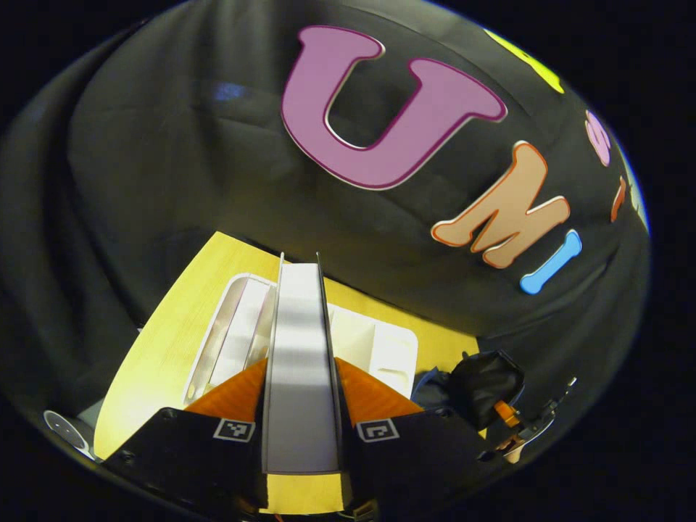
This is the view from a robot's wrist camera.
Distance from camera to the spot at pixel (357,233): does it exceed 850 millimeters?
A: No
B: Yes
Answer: A
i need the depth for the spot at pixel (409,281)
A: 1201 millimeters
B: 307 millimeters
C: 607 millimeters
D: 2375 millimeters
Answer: C
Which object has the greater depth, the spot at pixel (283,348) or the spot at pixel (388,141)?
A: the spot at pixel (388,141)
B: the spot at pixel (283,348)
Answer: A
